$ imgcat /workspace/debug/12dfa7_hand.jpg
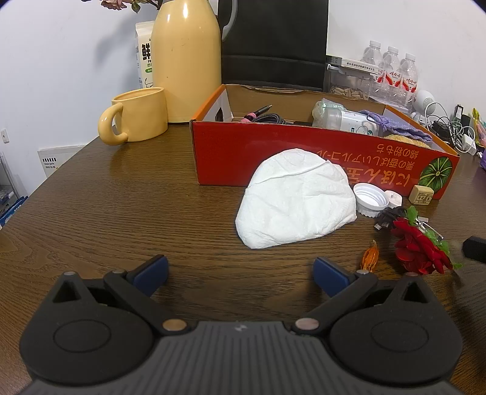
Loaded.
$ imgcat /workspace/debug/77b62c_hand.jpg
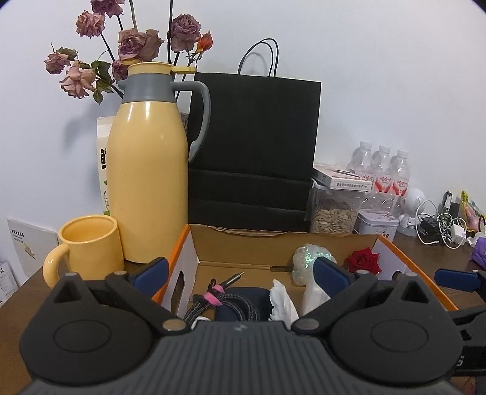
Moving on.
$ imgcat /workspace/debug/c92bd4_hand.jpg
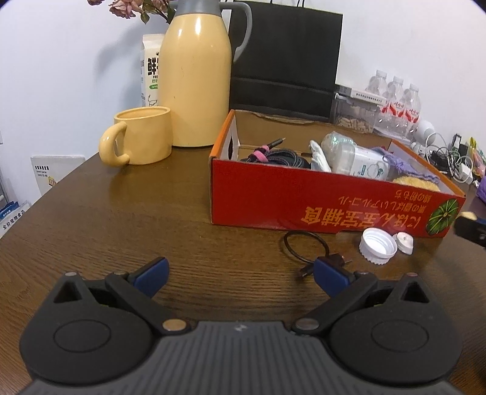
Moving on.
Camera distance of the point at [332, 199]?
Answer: Depth: 196 mm.
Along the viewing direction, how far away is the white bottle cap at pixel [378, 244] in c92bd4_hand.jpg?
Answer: 194 mm from the camera.
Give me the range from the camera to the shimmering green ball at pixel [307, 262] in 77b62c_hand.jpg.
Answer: Close to 300 mm.
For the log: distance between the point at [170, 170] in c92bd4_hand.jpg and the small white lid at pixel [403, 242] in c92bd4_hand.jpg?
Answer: 320 mm or so.
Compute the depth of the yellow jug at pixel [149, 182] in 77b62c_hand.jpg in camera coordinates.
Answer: The camera is 304 mm from the yellow jug at pixel [149, 182] in 77b62c_hand.jpg.
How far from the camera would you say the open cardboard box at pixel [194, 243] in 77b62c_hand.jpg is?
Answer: Close to 339 mm.
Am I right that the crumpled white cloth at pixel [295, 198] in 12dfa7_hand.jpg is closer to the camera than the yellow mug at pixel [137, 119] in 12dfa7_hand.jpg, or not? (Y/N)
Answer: Y
